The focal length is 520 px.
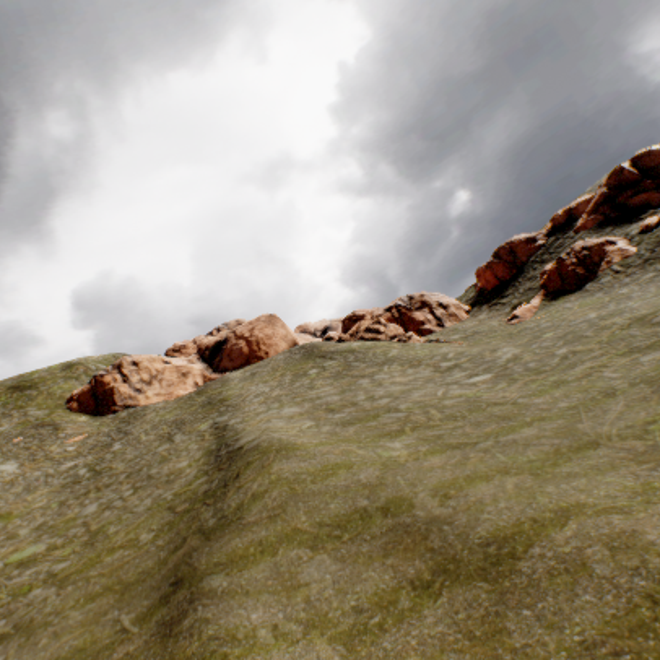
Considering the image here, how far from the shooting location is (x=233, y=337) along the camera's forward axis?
2187 inches

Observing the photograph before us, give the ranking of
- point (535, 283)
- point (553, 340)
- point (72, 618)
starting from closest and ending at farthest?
point (72, 618) < point (553, 340) < point (535, 283)

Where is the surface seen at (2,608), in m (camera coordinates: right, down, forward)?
(-11.75, 10.01, 17.62)

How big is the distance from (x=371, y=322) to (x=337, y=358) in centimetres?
856

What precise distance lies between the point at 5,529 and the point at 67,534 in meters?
5.73

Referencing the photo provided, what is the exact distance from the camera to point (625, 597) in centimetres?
886

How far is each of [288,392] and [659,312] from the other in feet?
66.3

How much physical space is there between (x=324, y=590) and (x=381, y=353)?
26842 millimetres

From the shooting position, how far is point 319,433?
22.6 meters

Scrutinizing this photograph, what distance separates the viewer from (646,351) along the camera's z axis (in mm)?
21490

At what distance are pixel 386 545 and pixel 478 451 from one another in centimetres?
538

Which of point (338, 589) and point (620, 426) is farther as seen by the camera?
point (620, 426)

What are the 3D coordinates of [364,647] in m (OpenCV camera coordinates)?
(0.61, 5.98, 9.84)

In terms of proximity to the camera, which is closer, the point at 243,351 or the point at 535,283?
the point at 535,283

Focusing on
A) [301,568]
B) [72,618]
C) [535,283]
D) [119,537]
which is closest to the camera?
[301,568]

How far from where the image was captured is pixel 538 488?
43.1 feet

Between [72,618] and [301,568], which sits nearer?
[301,568]

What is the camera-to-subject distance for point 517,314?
40384 mm

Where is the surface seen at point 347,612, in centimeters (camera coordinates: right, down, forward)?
(31, 593, 1096)

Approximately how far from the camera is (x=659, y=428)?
14.8 meters

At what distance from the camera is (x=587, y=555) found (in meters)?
10.0

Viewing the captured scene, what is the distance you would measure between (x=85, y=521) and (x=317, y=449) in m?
12.8

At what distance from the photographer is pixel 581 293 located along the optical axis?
37.8 metres
